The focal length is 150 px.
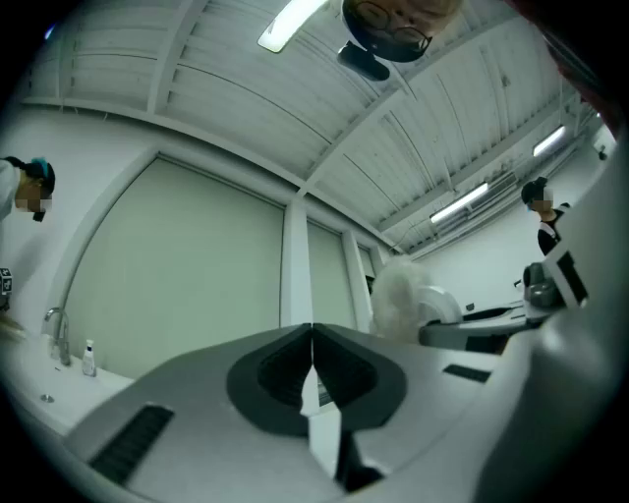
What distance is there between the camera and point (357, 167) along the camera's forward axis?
1870 mm

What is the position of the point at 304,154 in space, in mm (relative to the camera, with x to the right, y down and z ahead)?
(-127, -1209, 1641)

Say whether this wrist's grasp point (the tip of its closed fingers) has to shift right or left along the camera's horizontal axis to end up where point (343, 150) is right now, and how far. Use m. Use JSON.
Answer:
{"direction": "right", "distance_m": 0.316}

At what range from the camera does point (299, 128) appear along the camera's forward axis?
4.465 ft

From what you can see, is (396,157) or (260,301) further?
(396,157)

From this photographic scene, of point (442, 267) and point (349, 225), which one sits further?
point (442, 267)

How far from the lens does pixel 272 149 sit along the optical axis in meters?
1.532

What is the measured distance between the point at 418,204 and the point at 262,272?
2.884m

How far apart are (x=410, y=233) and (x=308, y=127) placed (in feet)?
10.501

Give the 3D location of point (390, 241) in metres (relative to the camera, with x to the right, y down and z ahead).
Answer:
(1.798, -0.258, 3.269)

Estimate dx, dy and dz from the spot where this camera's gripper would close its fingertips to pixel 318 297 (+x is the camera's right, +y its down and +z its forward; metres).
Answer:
(0.041, 0.444, 1.478)

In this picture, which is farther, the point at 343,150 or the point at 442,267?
the point at 442,267

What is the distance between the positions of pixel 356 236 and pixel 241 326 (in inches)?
91.78

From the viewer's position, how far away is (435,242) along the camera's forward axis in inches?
128.51

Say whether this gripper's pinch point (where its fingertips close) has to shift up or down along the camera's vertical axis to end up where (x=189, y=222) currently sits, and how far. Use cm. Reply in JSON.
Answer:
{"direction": "up", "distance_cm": 29.6}

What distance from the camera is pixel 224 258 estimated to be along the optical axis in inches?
43.00

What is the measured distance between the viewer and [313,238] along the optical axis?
2011mm

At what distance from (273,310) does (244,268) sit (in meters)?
0.433

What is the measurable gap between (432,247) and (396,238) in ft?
3.816

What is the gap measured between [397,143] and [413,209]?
1344 mm

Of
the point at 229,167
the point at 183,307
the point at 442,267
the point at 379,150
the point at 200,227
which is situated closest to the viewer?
the point at 183,307

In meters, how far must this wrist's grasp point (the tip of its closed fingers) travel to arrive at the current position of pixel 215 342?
1.075

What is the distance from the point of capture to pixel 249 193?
1584 millimetres

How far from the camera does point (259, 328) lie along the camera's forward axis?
1.024 metres

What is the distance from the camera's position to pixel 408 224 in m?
2.955

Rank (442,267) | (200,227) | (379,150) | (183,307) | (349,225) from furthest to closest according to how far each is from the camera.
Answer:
(442,267) → (349,225) → (379,150) → (200,227) → (183,307)

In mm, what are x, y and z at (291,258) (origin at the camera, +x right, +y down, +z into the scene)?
(-218, 64, 1385)
